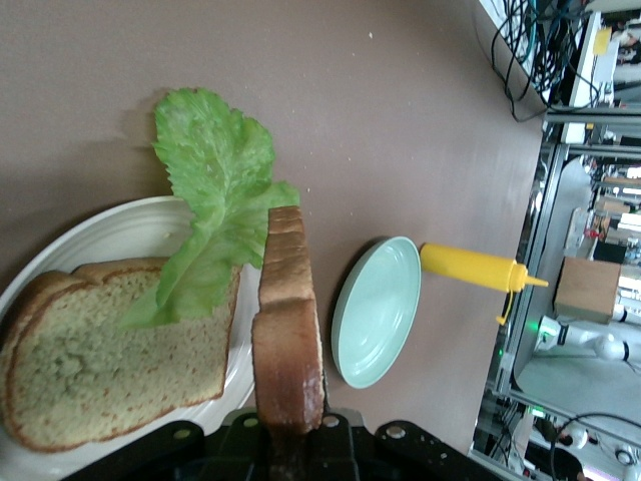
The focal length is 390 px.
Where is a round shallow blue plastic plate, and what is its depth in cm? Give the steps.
Location: (377, 303)
Endpoints: (348, 383), (402, 238)
Span in the image = sqrt((402 - 348)^2 + (383 - 238)^2) = 155 px
Physical span ≈ 19.6 cm
Distance = focal length * physical span / span in the image = 390 * 19.6 / 155 = 49.3 cm
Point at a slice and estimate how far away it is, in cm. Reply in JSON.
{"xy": [85, 380], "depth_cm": 23.3}
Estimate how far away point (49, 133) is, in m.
0.200
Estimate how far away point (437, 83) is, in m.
0.542
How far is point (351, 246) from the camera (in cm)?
45.4
